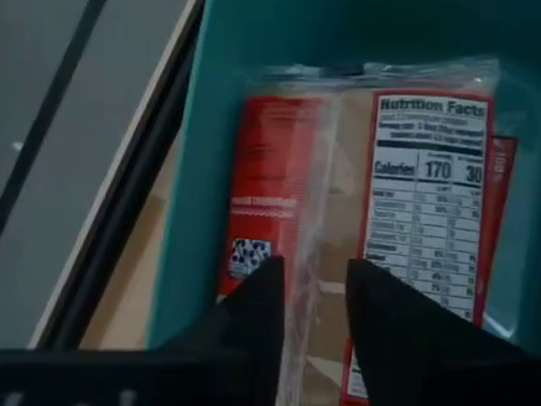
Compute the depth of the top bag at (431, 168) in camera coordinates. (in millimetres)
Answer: 166 mm
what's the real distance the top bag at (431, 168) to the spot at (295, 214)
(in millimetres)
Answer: 61 mm
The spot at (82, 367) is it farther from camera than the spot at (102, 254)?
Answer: nope
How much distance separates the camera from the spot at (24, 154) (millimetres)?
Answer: 1377 mm
